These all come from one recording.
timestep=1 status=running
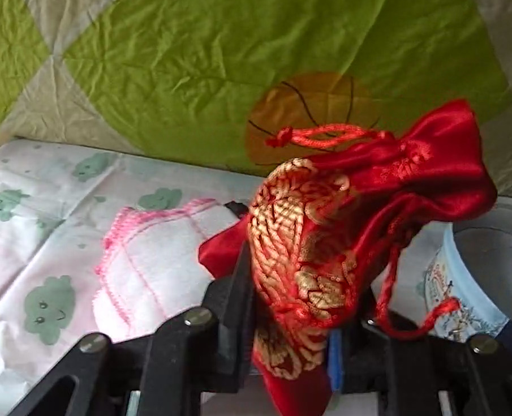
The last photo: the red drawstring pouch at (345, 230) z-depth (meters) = 0.09
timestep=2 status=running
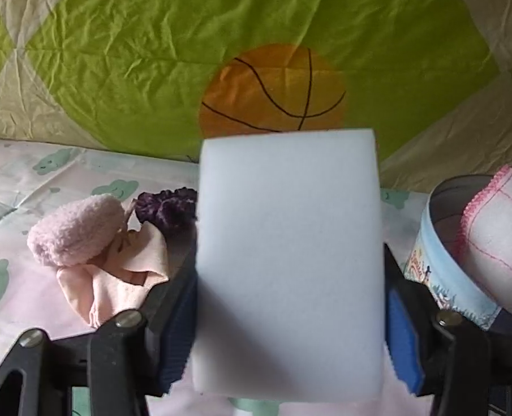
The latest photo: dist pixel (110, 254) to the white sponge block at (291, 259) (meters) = 0.18
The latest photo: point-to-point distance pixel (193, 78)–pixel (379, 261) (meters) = 0.28
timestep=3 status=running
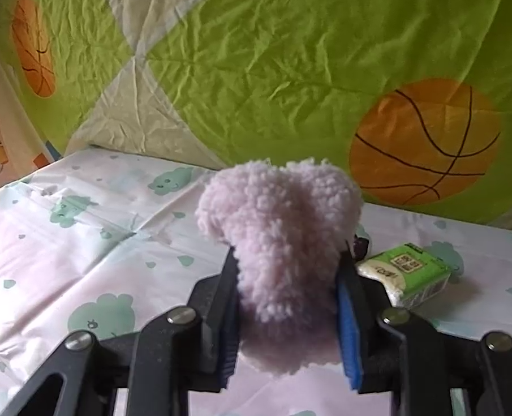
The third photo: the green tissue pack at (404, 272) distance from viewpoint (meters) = 0.23
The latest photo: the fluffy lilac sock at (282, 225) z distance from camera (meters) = 0.10
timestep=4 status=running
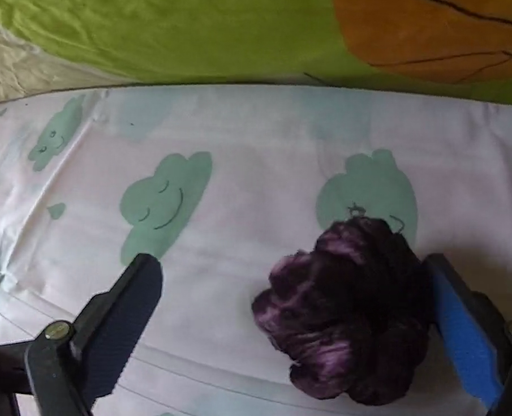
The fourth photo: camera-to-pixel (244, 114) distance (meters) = 0.18
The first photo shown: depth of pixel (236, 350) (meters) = 0.08
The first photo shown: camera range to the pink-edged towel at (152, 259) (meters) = 0.19
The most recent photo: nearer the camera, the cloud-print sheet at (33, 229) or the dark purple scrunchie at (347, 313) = dark purple scrunchie
